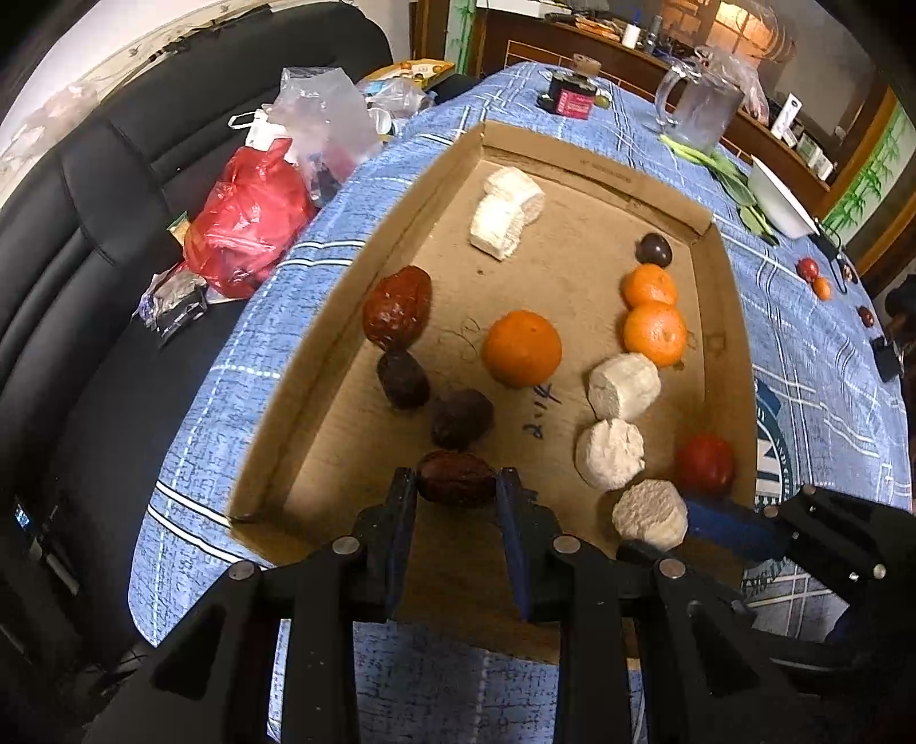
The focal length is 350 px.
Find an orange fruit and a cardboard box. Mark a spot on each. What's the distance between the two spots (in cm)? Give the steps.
Orange fruit: at (522, 349), depth ~ 13.9 cm
Cardboard box: at (329, 445), depth ~ 14.0 cm
Offset across the image ~ 8.9 cm
Depth offset = 14.0 - 13.9 = 0.1 cm
Distance = sqrt(offset across the image**2 + depth offset**2) = sqrt(8.9**2 + 0.1**2) = 8.9 cm
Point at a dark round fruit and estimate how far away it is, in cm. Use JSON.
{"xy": [653, 249], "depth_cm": 19.6}
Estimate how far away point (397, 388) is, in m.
0.138
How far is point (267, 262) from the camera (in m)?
0.477
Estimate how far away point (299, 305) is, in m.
0.162
